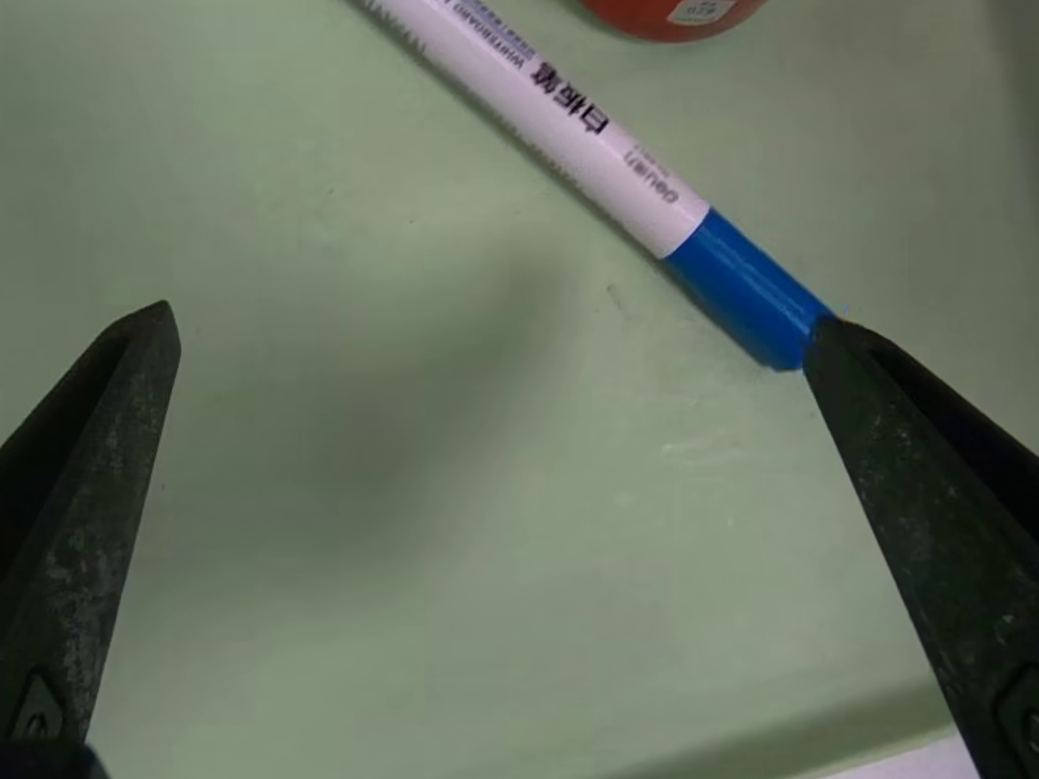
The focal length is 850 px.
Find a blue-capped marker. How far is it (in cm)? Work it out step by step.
Position in the image: (754, 296)
Edge pixels: (534, 148), (582, 94)
Size in the image = √((582 - 534)² + (148 - 94)²) = 72 px
True size ≈ 1.5 cm
Distance from the camera = focal length · true size / size in the image = 850 · 1.5 / 72 = 17.7 cm
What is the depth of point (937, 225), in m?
0.195
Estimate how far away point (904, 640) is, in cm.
19.8
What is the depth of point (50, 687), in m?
0.077
